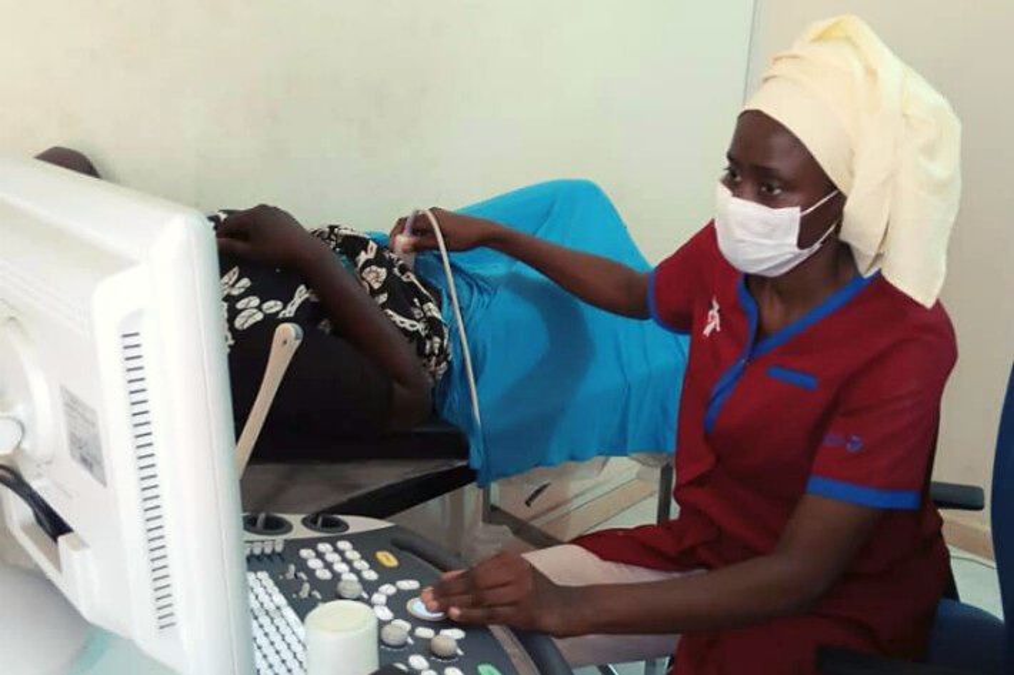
Prompt: How long is the white head wrap near x=873, y=147 please? (Unit: feet) Roughly is fine. Answer in a sentence.
Response: Measured along its longest side, the white head wrap near x=873, y=147 is about 1 ft.

